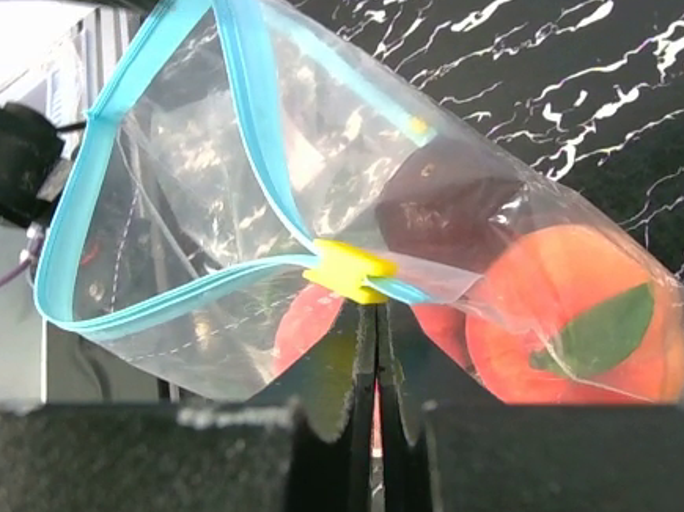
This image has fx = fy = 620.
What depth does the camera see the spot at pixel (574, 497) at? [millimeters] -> It's 31 millimeters away.
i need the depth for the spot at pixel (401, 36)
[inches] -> Around 18.5 inches.
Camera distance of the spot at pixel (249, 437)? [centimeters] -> Somewhere near 3.5 centimeters.
